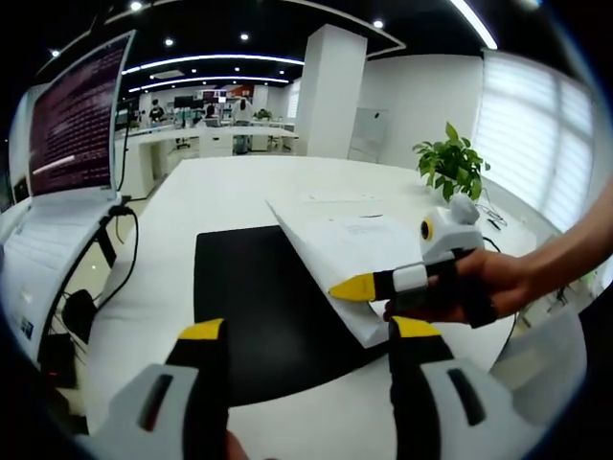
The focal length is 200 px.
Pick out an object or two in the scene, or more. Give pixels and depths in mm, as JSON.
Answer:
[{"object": "black cover", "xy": [259, 298], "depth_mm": 265}, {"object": "potted plant", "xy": [450, 163], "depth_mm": 719}]

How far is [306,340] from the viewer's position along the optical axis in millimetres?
220

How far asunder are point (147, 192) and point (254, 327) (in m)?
2.73

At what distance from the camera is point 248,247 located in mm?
356

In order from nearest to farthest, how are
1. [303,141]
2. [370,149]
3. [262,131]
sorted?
[262,131]
[303,141]
[370,149]

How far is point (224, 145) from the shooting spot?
1990mm

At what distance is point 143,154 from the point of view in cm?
168.3

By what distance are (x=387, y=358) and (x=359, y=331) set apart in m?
0.07

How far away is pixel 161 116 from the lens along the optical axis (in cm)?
371.7

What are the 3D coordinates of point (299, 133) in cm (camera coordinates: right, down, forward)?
(-15.0, -150.0, 289.9)

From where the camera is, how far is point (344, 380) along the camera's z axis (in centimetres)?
17.7

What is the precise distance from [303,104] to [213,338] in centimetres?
323.8

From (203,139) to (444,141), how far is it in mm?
2967

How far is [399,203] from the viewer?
2.240 ft

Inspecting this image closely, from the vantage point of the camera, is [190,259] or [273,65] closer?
[190,259]

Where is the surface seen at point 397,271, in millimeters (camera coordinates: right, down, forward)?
(83, 39, 174)

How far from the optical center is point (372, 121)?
3.02 metres

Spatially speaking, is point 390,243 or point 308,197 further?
point 308,197
